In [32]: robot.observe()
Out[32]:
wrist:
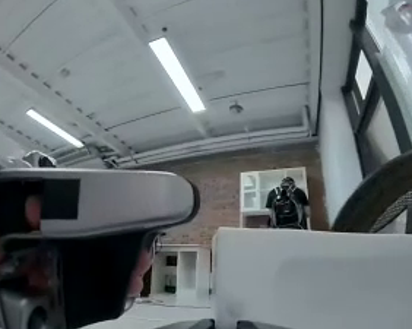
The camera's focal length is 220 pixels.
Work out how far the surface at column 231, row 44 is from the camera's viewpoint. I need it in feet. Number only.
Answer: 8.5
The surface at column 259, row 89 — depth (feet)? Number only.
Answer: 10.3
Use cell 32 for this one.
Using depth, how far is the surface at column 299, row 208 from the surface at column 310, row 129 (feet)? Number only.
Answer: 5.7
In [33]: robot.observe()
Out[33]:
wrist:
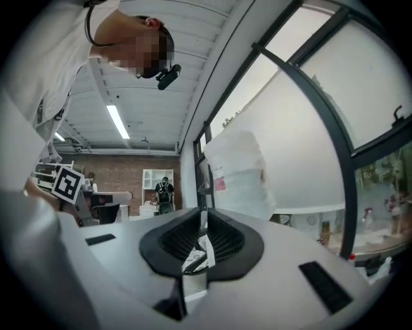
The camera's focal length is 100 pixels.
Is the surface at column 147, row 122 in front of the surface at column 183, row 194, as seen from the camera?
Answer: Yes
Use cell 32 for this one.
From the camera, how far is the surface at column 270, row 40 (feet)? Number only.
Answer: 8.0
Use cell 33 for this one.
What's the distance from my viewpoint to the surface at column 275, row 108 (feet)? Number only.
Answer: 2.4
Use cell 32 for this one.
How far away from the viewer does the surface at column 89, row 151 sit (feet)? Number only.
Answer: 14.8
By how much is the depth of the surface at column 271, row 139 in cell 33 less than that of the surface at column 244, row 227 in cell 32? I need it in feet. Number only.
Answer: 7.8
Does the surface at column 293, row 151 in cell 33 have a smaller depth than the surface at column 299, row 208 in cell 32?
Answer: Yes
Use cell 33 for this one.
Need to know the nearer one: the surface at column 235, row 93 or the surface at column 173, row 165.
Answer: surface at column 235, row 93
